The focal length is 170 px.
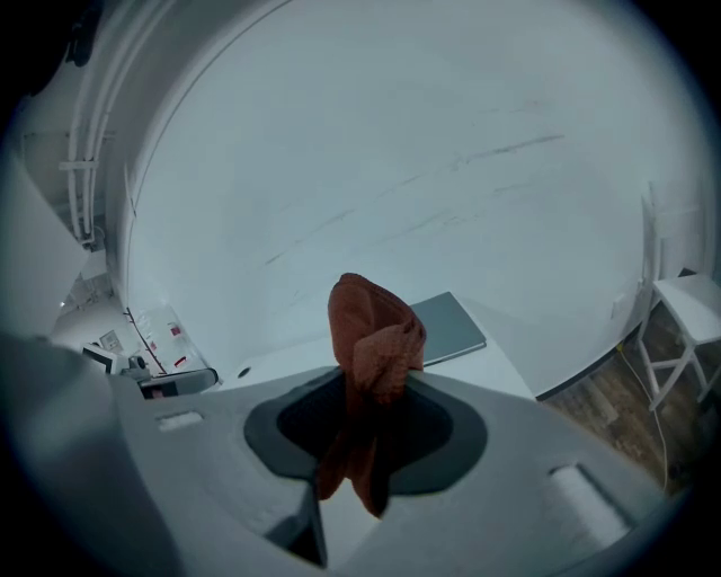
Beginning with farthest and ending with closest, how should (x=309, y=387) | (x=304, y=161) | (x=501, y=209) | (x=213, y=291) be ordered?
(x=213, y=291), (x=304, y=161), (x=501, y=209), (x=309, y=387)

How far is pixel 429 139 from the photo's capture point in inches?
12.99

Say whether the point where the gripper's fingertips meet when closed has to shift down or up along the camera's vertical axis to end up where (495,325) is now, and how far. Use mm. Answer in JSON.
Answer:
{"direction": "down", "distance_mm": 68}

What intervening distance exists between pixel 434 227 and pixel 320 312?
0.429m

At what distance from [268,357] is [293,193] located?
0.625 m

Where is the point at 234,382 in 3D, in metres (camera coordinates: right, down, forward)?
(-0.494, 0.382, 0.526)

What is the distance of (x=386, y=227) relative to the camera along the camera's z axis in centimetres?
42.7

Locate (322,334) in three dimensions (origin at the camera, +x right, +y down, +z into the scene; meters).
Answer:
(-0.133, 0.171, 0.578)

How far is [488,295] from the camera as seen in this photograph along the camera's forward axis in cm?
42.0

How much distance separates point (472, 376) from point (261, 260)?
648mm

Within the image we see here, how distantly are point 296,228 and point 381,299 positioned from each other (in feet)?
1.484

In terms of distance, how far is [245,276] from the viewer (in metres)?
0.581

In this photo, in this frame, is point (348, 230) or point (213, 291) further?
point (213, 291)

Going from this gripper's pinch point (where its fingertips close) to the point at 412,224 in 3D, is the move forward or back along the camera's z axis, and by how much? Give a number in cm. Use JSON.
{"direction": "forward", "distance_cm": 30.5}

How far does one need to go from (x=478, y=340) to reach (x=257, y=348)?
0.846 meters

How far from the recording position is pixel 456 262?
16.35 inches

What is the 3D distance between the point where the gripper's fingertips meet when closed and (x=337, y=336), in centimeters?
2.1

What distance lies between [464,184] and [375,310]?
0.438 metres

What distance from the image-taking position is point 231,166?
447mm

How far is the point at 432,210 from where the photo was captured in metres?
0.390

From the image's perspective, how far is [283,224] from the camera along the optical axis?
1.580 feet

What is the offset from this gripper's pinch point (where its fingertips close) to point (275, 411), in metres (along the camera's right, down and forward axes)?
(-0.026, -0.004, -0.054)

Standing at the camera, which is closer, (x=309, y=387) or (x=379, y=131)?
(x=309, y=387)

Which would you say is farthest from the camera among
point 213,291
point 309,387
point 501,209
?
point 213,291

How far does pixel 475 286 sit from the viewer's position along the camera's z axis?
0.422 metres

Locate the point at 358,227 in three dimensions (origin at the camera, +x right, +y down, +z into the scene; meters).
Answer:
(-0.005, -0.157, 0.442)

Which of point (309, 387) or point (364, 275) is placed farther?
point (364, 275)
